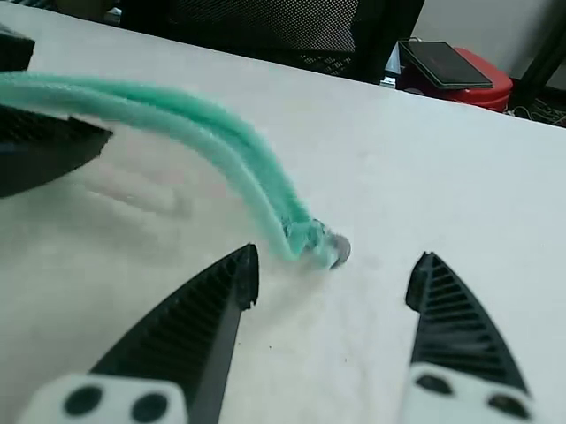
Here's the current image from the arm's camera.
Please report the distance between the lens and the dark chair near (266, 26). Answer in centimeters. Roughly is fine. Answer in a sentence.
The z-distance from the camera to the dark chair near (266, 26) is 59 cm.

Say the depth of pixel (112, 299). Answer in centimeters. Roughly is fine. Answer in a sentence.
Pixel (112, 299) sits 23 cm from the camera.

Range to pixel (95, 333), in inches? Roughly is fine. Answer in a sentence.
From the viewpoint of this photo, pixel (95, 333) is 8 in away.

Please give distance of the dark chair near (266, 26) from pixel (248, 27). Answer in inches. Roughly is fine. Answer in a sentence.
The segment joining the dark chair near (266, 26) and pixel (248, 27) has a length of 1 in.

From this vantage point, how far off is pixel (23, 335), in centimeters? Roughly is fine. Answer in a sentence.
Pixel (23, 335) is at a depth of 20 cm.

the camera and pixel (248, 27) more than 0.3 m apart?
yes

